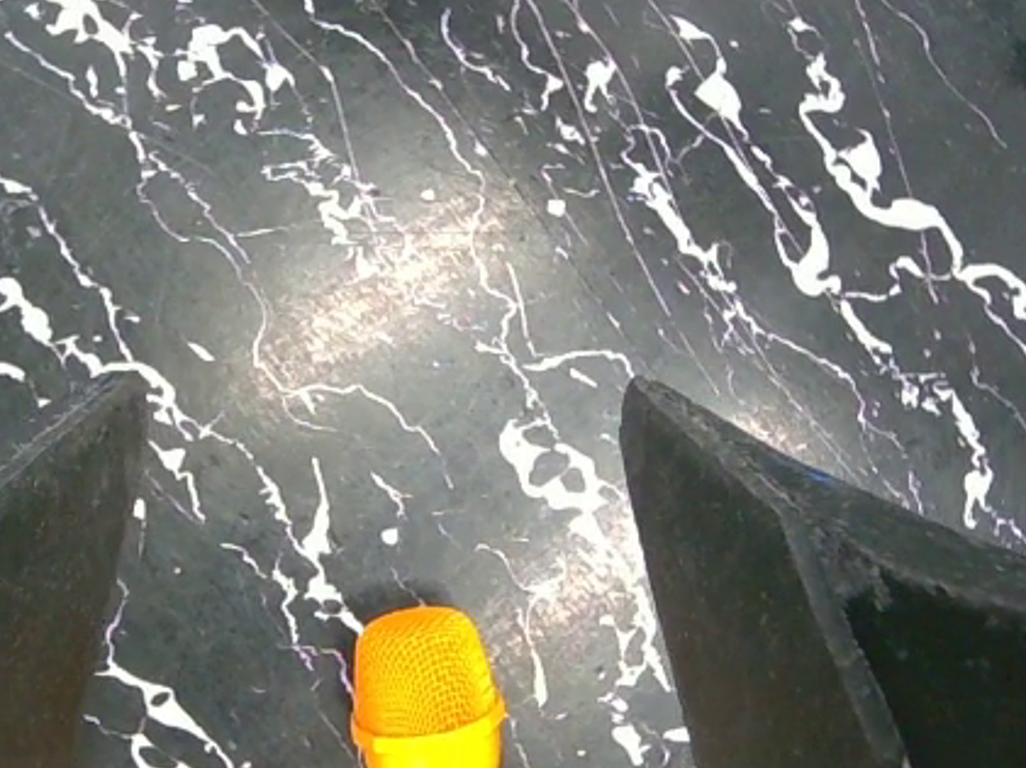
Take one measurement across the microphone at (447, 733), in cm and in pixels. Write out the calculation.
Physical size ≈ 4.6 cm
Endpoints: (354, 733), (500, 733)
Size in the image = 500 - 354 = 146 px
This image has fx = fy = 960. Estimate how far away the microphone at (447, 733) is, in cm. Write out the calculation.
Depth = focal length × physical size / size in the image = 960 × 4.6 / 146 = 30.2 cm
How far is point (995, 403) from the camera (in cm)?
36.1
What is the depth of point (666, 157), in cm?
36.9
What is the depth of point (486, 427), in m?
0.35
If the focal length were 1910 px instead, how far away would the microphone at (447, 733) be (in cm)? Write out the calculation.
Depth = focal length × physical size / size in the image = 1910 × 4.6 / 146 = 60.2 cm
